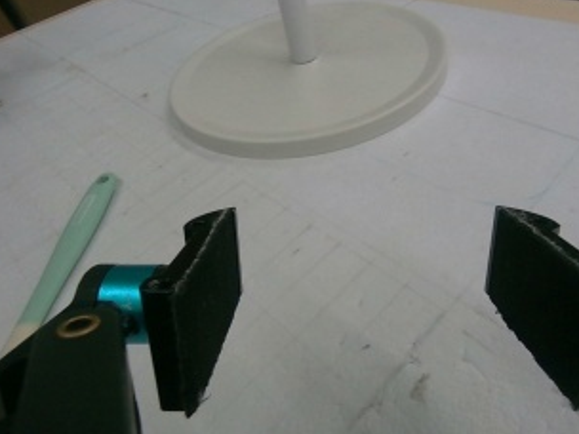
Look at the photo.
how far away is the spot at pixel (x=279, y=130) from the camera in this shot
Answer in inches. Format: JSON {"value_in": 9.9}
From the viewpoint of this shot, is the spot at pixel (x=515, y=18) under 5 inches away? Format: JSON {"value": false}
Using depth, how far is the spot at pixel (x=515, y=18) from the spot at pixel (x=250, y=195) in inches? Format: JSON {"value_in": 10.4}
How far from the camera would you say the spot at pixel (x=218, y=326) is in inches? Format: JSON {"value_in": 3.3}
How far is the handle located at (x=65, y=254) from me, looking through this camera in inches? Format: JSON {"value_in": 9.1}
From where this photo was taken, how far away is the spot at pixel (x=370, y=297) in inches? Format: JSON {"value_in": 6.7}
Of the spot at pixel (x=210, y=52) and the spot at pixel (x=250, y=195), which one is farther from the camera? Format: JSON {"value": "spot at pixel (x=210, y=52)"}
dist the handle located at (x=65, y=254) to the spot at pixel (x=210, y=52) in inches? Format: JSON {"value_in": 8.2}
